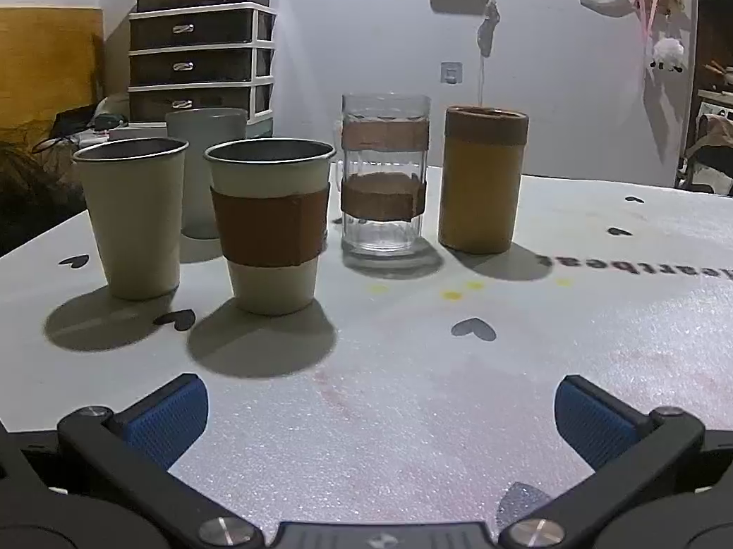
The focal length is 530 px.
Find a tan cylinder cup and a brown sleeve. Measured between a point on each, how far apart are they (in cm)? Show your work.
Tan cylinder cup: pixel (485, 177), depth ≈ 42.5 cm
Brown sleeve: pixel (270, 225), depth ≈ 30.3 cm
Gap in the image plane ≈ 15.7 cm
Depth gap = 42.5 − 30.3 = 12.2 cm
Distance = √(gap in the image plane² + depth gap²) = √(15.7² + 12.2²) = 19.9 cm
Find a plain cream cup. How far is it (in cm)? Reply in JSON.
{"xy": [136, 218], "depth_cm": 31.6}
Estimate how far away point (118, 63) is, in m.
1.326
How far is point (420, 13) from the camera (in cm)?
121.5
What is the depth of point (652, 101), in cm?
121.5
